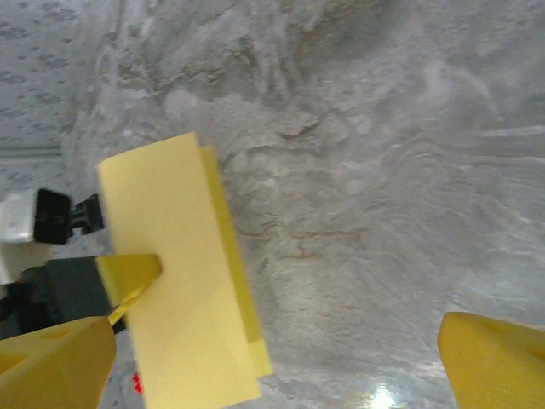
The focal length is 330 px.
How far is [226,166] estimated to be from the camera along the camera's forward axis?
307 millimetres

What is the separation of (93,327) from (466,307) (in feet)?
0.550

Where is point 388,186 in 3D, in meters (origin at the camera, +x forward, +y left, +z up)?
(0.190, -0.066, 0.011)

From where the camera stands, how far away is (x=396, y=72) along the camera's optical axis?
177 mm

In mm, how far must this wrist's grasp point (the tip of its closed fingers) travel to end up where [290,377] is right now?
220

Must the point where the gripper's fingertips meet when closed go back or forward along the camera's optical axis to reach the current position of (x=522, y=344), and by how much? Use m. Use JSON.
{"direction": "back", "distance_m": 0.023}

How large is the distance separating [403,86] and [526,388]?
5.90 inches

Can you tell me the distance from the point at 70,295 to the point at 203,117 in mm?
193

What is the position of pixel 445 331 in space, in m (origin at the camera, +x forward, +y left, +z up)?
(0.091, -0.047, -0.035)

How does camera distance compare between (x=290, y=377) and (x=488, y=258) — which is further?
(x=290, y=377)

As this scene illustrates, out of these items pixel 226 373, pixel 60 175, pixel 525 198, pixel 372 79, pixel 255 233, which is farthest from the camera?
pixel 60 175

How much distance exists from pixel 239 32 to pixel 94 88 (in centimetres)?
41.3

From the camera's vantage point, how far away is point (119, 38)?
17.79 inches

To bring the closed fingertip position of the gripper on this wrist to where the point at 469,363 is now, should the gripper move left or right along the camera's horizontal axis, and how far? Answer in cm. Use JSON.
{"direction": "right", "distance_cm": 4.7}

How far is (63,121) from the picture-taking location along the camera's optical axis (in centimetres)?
77.5

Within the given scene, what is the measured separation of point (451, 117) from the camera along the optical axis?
160 mm

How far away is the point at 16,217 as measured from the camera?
241 millimetres

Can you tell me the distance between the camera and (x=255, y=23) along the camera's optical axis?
0.251 m

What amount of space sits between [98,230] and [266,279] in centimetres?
52.8

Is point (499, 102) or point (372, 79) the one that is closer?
point (499, 102)

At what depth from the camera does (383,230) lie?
19.7 centimetres

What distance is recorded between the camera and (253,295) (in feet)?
1.001

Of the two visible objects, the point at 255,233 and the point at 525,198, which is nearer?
the point at 525,198

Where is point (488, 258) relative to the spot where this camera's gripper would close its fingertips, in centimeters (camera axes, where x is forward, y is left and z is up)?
(6.4, -10.1, 1.0)

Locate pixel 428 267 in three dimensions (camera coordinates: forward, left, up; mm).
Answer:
(179, -84, -34)

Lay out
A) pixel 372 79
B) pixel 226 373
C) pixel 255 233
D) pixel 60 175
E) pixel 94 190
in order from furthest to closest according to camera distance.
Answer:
pixel 60 175, pixel 94 190, pixel 255 233, pixel 226 373, pixel 372 79

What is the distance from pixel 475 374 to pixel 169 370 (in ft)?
0.681
